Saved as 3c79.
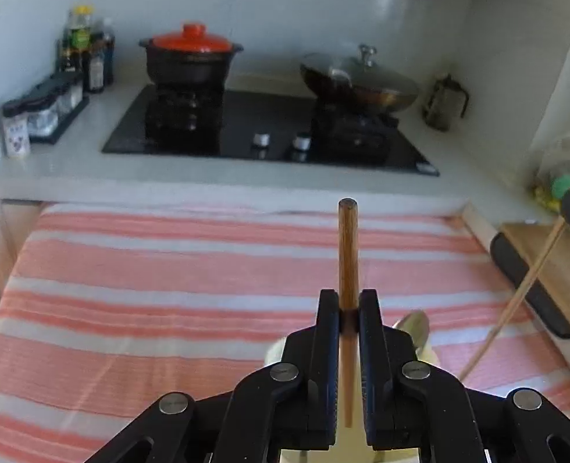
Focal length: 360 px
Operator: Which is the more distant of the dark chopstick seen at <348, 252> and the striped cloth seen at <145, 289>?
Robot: striped cloth
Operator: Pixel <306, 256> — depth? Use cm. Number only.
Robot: 58.3
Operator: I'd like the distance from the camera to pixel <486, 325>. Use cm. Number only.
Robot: 50.3
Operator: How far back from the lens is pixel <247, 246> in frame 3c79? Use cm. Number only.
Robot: 57.8
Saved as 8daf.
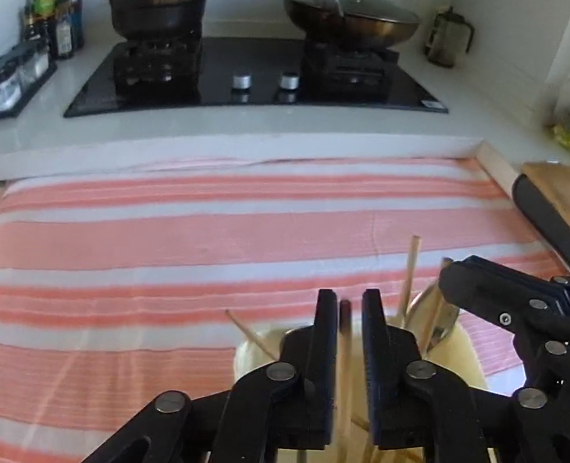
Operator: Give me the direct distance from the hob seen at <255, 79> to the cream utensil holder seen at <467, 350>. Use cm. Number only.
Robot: 60.9
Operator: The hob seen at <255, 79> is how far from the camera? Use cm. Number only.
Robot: 65.7
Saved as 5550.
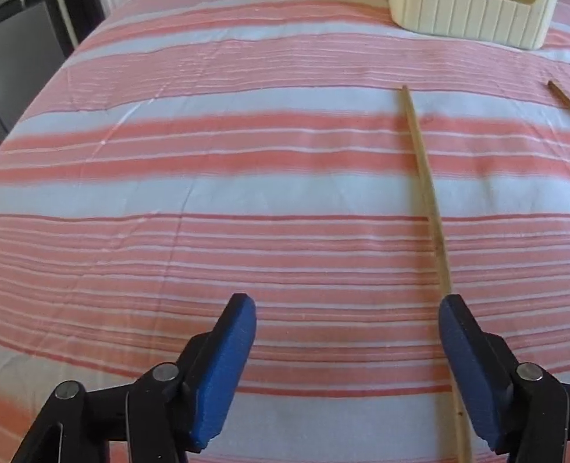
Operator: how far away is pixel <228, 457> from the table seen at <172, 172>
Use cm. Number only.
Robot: 14.7
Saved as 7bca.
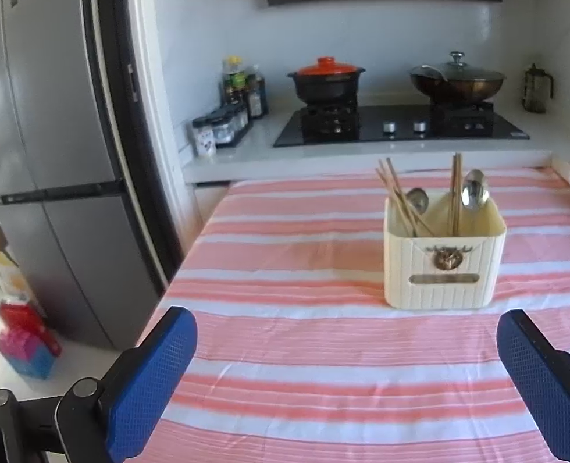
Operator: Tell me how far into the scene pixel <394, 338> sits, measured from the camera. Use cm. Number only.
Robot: 44.1
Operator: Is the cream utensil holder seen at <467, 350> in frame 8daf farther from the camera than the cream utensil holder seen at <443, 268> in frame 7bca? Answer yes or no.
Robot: no
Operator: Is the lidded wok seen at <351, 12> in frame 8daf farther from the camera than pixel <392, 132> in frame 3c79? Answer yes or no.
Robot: no
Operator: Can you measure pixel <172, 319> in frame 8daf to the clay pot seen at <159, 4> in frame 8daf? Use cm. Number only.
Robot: 55.2
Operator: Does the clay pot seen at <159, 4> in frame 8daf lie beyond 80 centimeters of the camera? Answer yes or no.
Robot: no
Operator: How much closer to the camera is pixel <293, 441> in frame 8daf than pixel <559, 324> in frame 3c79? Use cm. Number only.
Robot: 38.3
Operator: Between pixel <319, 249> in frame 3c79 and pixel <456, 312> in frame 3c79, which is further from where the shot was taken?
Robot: pixel <319, 249> in frame 3c79
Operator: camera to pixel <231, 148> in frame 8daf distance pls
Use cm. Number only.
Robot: 52.8
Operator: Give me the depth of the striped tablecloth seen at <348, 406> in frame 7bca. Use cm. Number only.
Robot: 37.1
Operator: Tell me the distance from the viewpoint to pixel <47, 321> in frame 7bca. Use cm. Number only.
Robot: 150.1
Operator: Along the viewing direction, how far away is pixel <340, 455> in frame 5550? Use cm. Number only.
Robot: 10.8
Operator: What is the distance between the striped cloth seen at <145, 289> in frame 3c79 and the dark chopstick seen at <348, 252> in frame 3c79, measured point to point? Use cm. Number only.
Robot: 41.4
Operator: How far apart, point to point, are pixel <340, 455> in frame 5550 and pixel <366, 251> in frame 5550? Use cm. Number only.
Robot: 8.7
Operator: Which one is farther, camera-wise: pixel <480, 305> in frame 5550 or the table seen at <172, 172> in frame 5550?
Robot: table seen at <172, 172> in frame 5550
